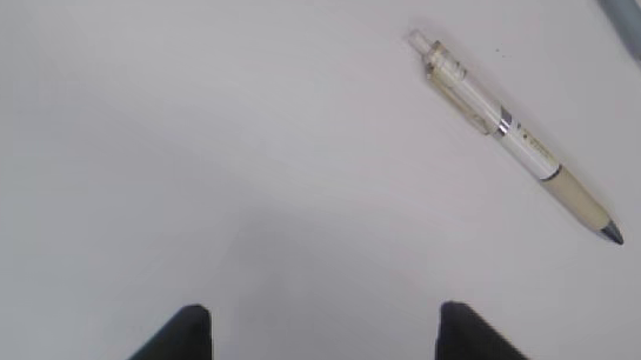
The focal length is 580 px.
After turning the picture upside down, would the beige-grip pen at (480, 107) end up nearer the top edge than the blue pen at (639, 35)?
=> yes
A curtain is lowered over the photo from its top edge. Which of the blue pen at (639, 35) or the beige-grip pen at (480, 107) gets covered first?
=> the blue pen
